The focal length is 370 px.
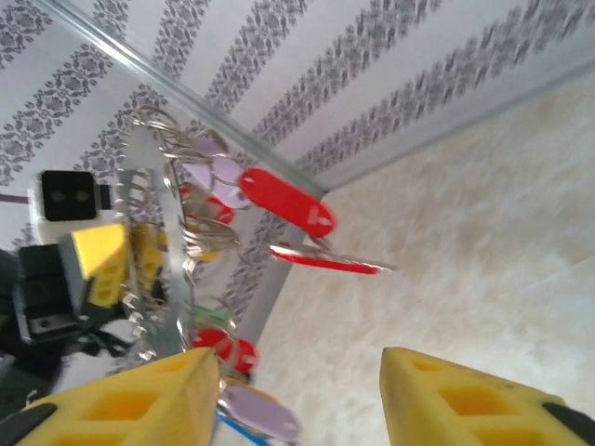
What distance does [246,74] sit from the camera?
0.74 meters

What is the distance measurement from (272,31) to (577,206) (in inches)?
20.63

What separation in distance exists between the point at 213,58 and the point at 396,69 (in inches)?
14.73

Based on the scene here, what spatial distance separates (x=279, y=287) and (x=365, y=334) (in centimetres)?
40.9

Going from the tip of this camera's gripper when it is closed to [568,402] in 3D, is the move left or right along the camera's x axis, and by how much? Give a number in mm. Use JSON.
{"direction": "right", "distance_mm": 206}

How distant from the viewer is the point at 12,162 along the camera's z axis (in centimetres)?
67.4

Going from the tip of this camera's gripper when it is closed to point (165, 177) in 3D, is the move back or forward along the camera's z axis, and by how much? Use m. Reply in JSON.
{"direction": "forward", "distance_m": 0.059}

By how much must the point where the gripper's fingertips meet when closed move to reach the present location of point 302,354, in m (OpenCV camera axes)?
(0.008, 0.182, 0.529)

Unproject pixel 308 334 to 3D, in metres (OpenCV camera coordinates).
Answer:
(0.018, 0.189, 0.644)

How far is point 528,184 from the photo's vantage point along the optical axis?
42.1 centimetres

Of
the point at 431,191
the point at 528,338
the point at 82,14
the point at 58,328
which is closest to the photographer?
the point at 58,328

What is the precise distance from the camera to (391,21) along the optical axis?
0.53m

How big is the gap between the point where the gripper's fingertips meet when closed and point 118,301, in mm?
211

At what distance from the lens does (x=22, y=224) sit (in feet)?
2.11

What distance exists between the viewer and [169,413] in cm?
6.2

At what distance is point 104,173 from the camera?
75.6 centimetres

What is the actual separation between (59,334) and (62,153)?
1.947ft

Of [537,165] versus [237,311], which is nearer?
[537,165]

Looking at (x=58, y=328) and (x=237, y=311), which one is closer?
(x=58, y=328)

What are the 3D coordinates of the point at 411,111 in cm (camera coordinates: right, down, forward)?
(20.1, -20.5, 64.5)

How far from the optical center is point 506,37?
1.565ft

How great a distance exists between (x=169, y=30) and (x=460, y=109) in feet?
1.87

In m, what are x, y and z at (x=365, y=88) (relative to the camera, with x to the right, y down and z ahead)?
(0.121, -0.246, 0.647)

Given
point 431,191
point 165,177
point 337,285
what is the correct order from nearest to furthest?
point 165,177 < point 431,191 < point 337,285

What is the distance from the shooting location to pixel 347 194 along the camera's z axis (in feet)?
2.74

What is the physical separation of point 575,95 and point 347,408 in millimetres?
475

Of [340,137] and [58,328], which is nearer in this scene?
[58,328]
